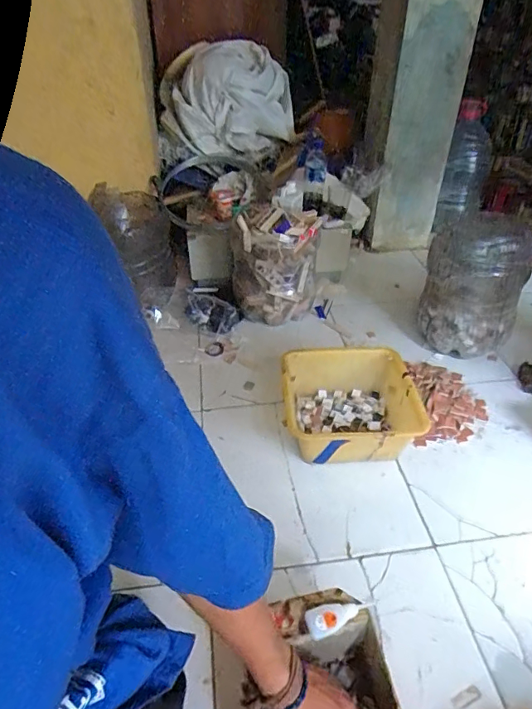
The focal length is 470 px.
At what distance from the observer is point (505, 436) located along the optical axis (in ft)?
3.38

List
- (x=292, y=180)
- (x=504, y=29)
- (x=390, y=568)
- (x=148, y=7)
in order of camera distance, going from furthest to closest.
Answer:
(x=504, y=29)
(x=148, y=7)
(x=292, y=180)
(x=390, y=568)

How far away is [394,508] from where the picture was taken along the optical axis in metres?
0.89

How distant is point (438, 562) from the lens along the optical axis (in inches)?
31.90

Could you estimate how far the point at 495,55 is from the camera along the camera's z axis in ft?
7.62

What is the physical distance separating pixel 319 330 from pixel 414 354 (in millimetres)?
267

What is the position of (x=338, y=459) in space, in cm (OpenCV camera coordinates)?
(14.6, 21.1, 94.6)

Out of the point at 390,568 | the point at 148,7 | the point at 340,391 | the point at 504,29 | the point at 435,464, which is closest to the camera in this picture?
the point at 390,568

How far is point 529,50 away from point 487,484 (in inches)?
79.98

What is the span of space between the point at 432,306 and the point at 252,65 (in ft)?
3.05

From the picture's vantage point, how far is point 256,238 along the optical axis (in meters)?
1.20

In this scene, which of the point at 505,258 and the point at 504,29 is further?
the point at 504,29

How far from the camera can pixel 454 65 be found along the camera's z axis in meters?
1.39

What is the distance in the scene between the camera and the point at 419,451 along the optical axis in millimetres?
993

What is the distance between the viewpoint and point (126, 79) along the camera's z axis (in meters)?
1.27

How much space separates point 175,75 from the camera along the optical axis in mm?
1499

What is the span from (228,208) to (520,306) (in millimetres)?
952

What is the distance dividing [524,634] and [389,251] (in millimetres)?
1241

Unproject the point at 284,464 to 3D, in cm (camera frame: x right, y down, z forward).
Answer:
(3.9, 23.2, 99.3)

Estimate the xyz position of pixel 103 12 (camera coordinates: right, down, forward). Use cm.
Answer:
(-39.0, -82.0, 112.6)

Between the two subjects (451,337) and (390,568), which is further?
(451,337)

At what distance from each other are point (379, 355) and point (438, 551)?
42.0 cm

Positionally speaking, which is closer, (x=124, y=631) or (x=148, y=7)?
(x=124, y=631)
